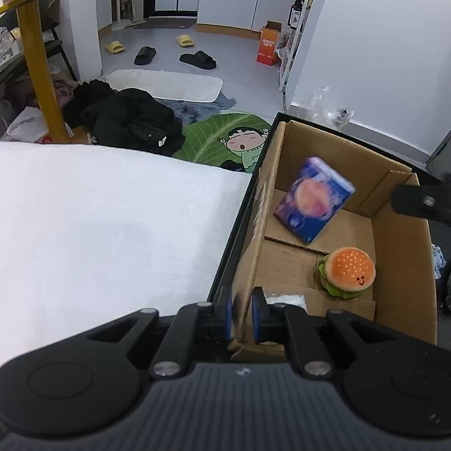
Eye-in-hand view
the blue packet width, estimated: 0.048m
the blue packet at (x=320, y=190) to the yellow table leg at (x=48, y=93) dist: 0.881m
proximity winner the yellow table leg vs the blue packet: the blue packet
